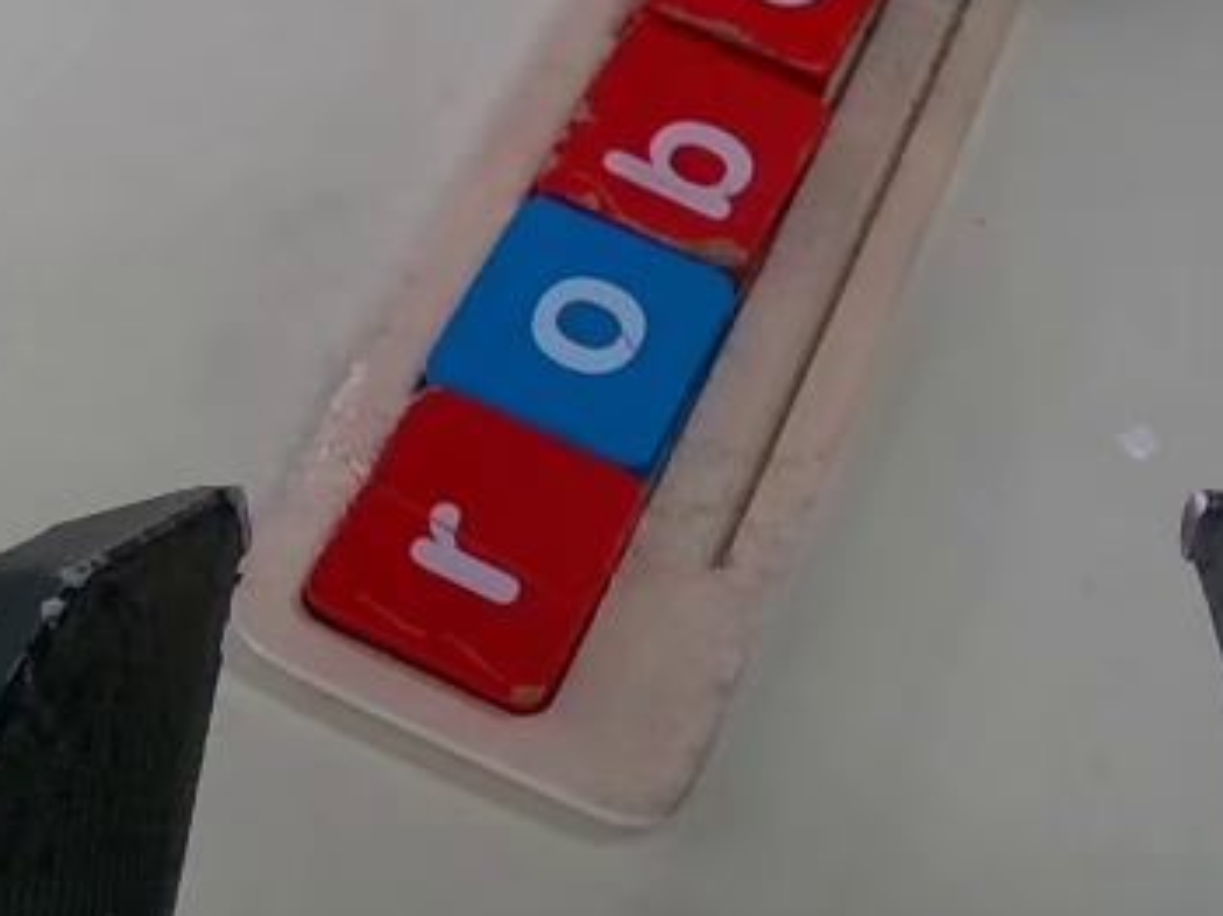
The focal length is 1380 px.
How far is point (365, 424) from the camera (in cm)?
17.3
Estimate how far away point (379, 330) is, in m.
0.181
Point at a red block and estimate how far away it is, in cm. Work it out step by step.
Location: (473, 554)
Endpoints: (416, 666), (532, 427)
Size in the image = sqrt((532 - 416)**2 + (666 - 427)**2) = 266 px
Actual size ~ 3.1 cm
Distance = focal length * actual size / size in the image = 1380 * 3.1 / 266 = 16.1 cm
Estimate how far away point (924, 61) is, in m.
0.199
